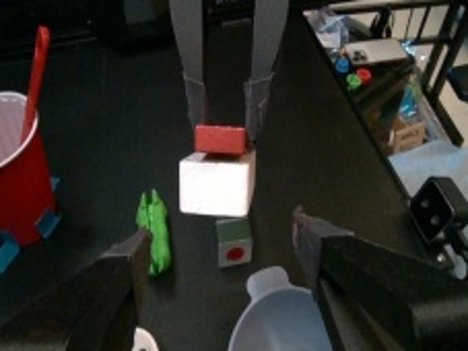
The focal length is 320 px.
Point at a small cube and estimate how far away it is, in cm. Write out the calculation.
Position in the image: (236, 242)
Endpoints: (220, 243), (252, 241)
Size in the image = sqrt((252 - 220)**2 + (243 - 241)**2) = 32 px
True size ~ 3.5 cm
Distance = focal length * true size / size in the image = 320 * 3.5 / 32 = 35.0 cm
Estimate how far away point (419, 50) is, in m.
1.623
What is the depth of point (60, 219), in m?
0.391
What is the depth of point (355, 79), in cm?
81.1
